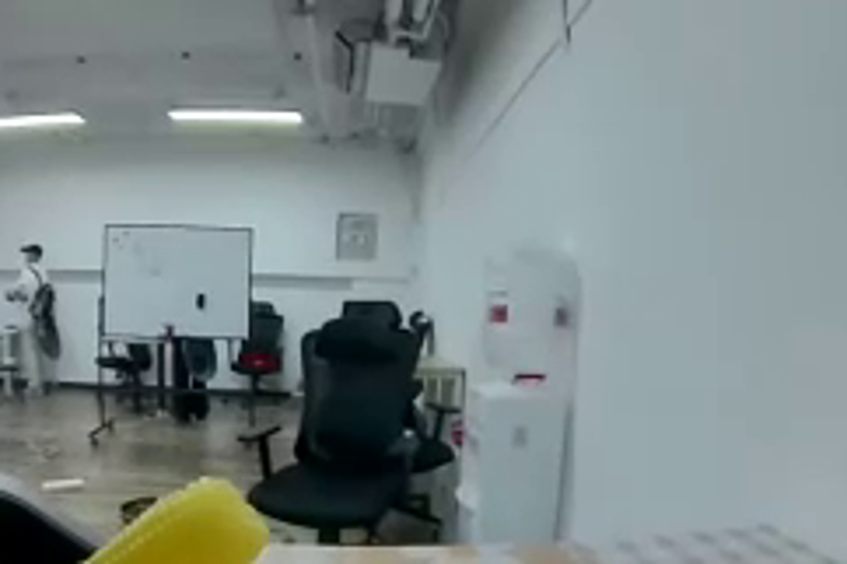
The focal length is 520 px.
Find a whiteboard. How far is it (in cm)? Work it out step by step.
Location: (173, 278)
Edges: (176, 225), (176, 331)
Size in the image = 331 - 225 = 106 px
Real size ≈ 79.5 cm
Depth = focal length · real size / size in the image = 520 · 79.5 / 106 = 390.0 cm
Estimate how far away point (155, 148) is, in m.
4.631
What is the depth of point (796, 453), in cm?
72.8
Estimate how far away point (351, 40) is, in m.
3.160
